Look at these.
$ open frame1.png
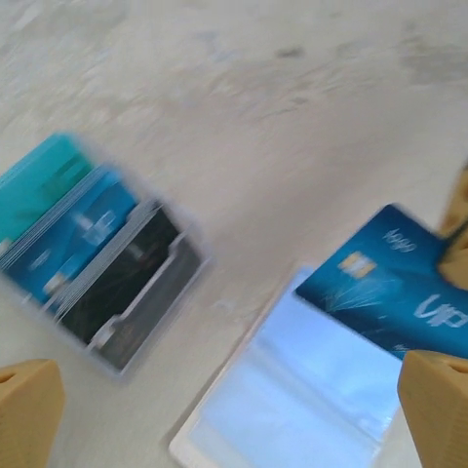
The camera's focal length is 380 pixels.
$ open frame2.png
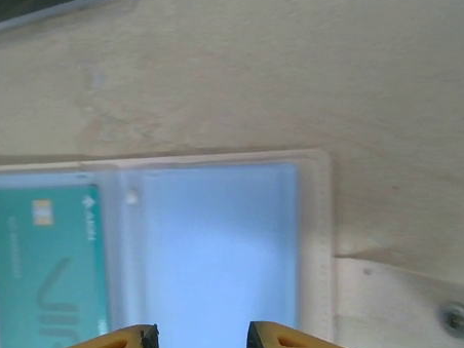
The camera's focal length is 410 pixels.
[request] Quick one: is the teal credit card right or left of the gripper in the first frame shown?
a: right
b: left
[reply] b
